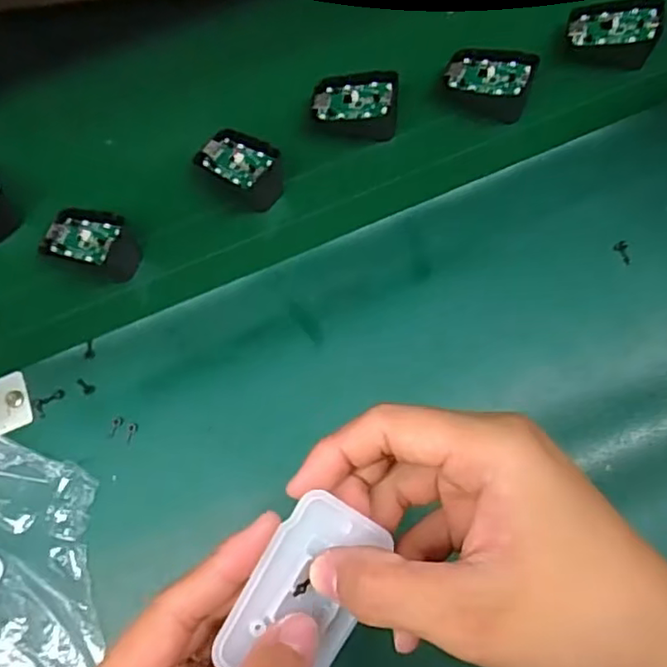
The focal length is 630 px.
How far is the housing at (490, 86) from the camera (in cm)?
50.1
